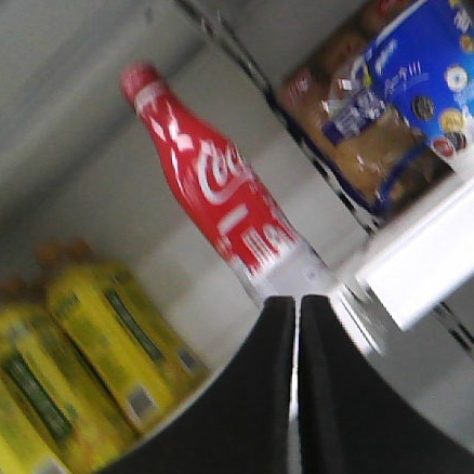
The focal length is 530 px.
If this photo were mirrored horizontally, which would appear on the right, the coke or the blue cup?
the coke
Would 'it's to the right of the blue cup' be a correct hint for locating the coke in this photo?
no
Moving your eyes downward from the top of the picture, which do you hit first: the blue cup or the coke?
the blue cup
